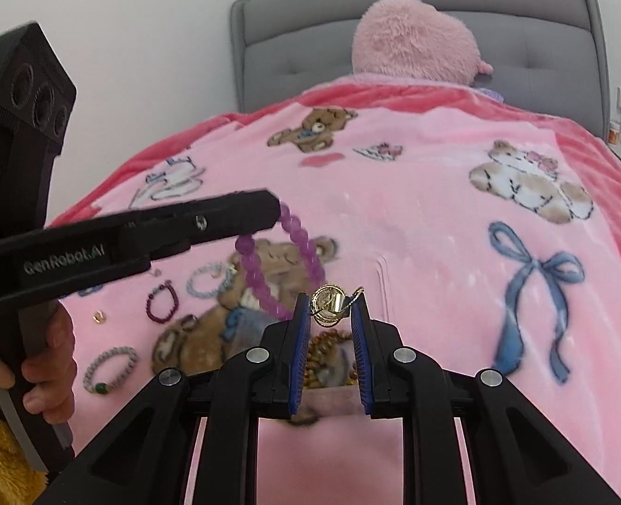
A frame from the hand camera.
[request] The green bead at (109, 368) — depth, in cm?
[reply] 23.5
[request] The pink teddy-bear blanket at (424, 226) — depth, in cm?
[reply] 31.6
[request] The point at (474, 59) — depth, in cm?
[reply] 60.1
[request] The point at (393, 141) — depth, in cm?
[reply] 55.3
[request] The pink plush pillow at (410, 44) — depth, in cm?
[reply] 63.3
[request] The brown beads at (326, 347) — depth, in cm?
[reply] 22.3
